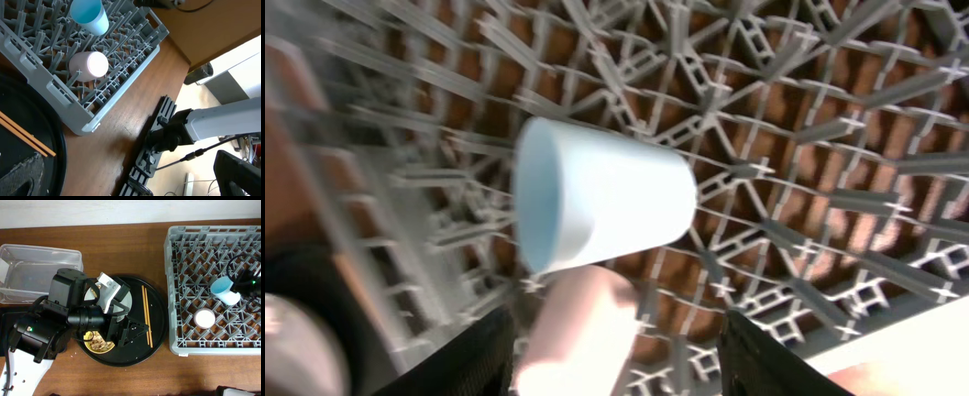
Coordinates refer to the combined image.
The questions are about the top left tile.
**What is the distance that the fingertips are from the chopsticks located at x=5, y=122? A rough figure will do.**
34 cm

